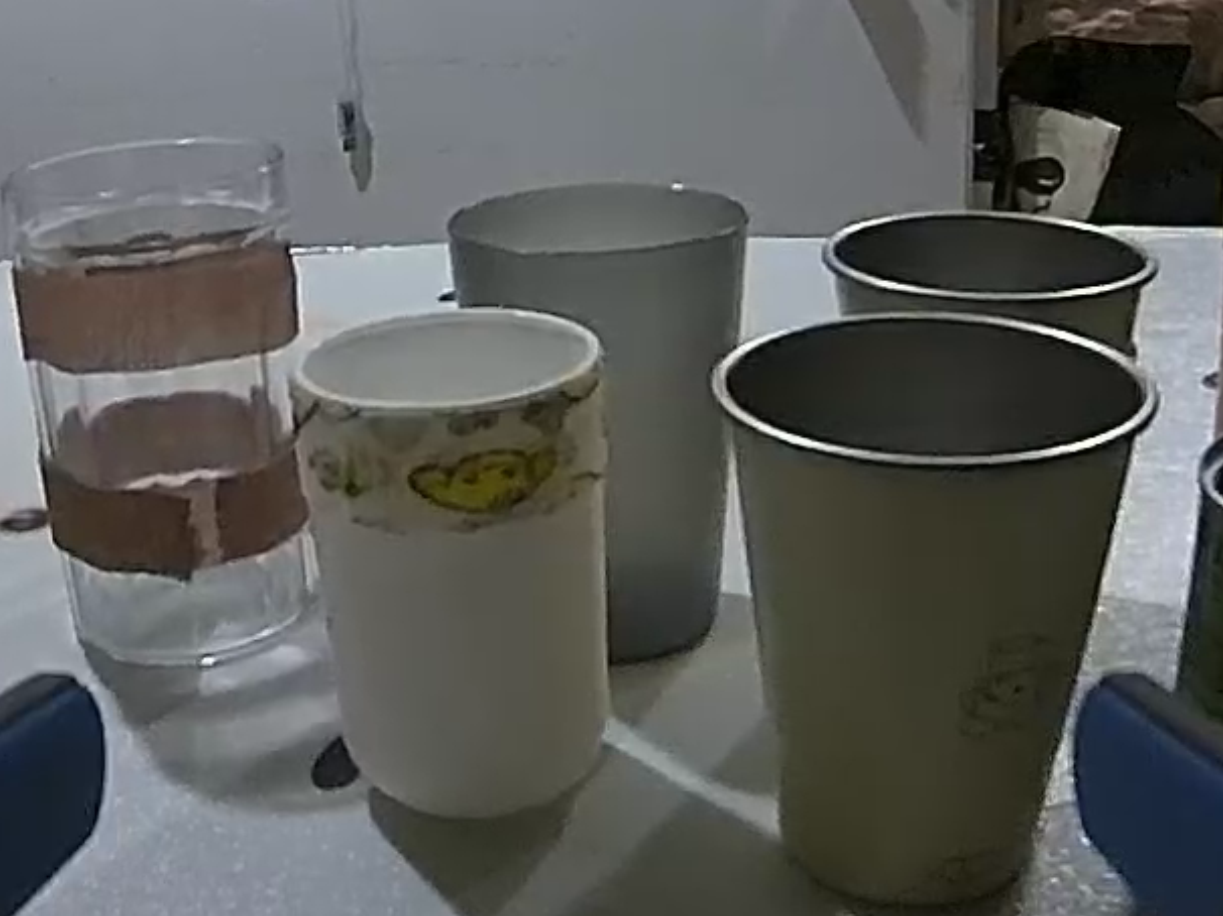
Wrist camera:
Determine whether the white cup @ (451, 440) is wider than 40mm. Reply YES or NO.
YES
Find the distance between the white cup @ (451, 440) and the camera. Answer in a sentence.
The white cup @ (451, 440) sits 263mm from the camera.
